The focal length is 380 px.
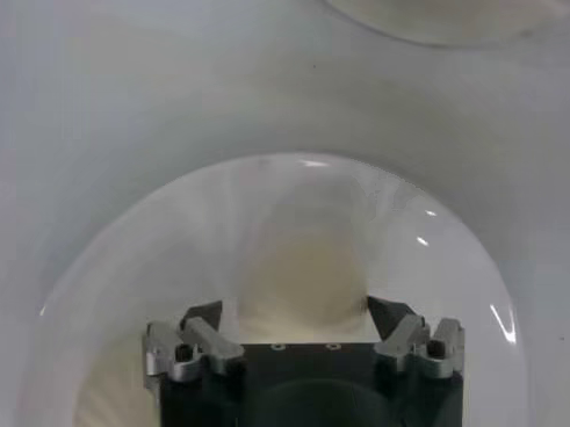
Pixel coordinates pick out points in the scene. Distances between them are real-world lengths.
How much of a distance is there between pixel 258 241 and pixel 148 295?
0.072 meters

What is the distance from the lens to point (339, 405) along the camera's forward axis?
124mm

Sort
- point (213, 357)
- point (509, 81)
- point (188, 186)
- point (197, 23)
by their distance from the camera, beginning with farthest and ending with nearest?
1. point (509, 81)
2. point (197, 23)
3. point (188, 186)
4. point (213, 357)

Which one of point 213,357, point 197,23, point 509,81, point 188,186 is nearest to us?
point 213,357

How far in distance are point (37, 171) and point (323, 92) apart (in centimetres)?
18.0

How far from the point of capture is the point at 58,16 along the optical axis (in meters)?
0.221

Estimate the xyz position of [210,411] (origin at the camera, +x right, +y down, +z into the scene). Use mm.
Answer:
(-25, 67, 128)

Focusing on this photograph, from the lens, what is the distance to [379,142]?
255 mm

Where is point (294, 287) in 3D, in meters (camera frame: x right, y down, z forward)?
(0.006, 0.046, 0.239)

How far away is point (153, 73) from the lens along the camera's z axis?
23.0 cm

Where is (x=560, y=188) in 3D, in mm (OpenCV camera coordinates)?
(200, -18, 279)

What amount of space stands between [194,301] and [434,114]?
200 mm

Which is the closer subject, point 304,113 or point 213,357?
point 213,357

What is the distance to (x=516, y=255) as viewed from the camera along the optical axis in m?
0.274

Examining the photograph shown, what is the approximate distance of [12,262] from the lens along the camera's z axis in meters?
0.220

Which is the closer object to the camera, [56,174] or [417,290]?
[56,174]

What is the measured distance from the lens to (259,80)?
0.790ft

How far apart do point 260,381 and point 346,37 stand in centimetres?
21.3

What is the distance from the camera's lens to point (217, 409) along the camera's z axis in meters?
0.128

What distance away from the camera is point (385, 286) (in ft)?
0.825

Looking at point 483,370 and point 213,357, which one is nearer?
point 213,357

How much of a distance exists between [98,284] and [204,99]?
12.6 cm

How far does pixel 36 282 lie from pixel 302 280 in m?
0.160
